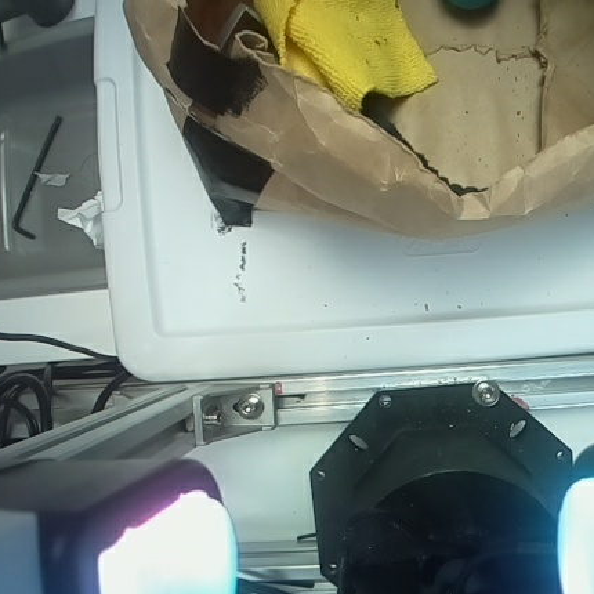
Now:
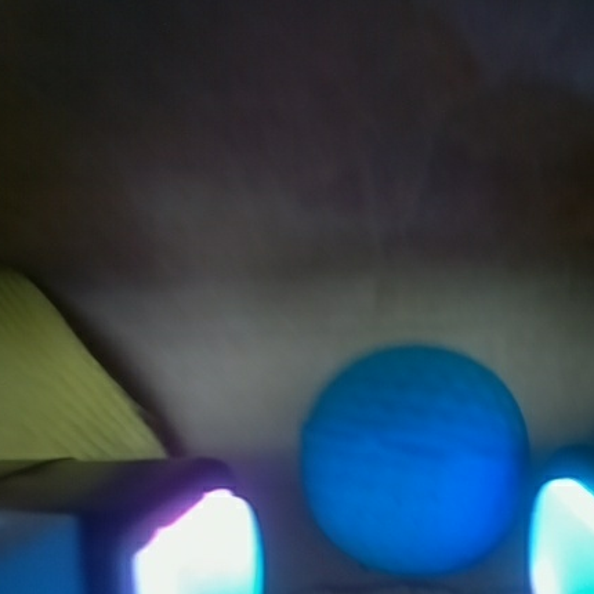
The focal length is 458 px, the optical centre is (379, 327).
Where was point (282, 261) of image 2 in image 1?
out of view
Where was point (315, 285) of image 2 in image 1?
out of view
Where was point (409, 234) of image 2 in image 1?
out of view
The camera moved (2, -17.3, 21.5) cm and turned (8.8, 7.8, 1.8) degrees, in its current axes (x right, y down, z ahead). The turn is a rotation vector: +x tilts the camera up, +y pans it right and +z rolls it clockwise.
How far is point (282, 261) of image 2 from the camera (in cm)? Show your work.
Same point in image 1: out of view, so can't triangulate
Depth ~ 9.1 cm
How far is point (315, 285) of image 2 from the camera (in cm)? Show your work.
Same point in image 1: out of view, so can't triangulate
Depth ~ 9.4 cm
